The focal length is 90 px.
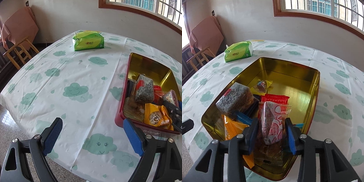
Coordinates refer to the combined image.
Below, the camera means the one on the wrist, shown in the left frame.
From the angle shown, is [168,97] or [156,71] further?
[156,71]

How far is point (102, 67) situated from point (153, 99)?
7.36 inches

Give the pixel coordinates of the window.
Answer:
(164, 11)

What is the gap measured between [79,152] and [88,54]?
327mm

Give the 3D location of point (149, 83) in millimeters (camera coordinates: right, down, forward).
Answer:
(124, -17, 154)

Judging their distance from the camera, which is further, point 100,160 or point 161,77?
point 161,77

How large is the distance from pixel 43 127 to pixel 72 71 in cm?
18.6

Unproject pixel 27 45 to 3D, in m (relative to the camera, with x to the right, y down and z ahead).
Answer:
(-1.404, -1.022, 1.378)

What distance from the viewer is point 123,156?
0.13 meters

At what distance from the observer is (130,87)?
205mm

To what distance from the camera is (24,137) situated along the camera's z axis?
15.0 cm

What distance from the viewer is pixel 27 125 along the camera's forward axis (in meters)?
0.17

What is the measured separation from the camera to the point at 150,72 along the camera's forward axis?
26.6 centimetres

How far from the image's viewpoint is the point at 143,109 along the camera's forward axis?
15.2cm

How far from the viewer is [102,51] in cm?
34.3

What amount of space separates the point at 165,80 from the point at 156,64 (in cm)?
7.6

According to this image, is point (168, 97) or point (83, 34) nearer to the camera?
point (168, 97)

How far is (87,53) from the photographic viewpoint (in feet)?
1.10
